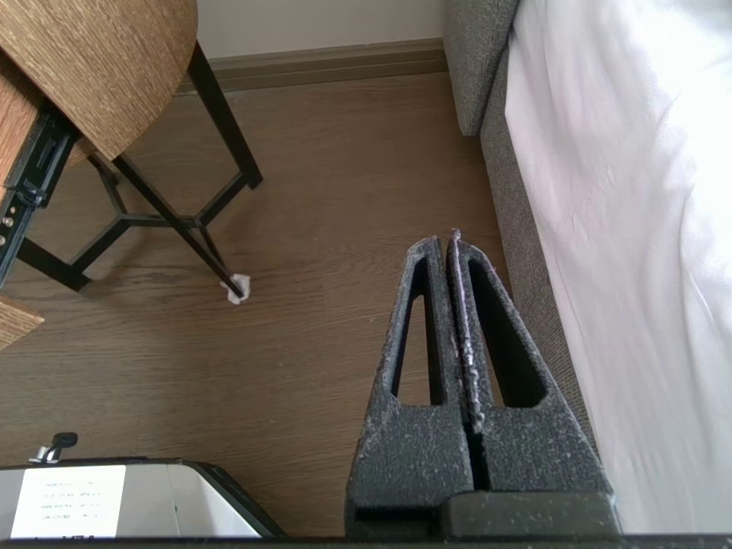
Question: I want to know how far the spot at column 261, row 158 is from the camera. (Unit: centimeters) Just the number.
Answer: 101.8

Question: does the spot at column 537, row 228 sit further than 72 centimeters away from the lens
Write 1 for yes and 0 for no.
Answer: 0

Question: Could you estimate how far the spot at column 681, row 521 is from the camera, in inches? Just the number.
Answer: 13.3

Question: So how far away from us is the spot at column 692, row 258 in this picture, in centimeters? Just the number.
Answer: 29.1

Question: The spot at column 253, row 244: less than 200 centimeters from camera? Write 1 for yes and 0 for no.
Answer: 1

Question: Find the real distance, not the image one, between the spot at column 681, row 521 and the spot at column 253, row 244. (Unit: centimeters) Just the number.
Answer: 79.5

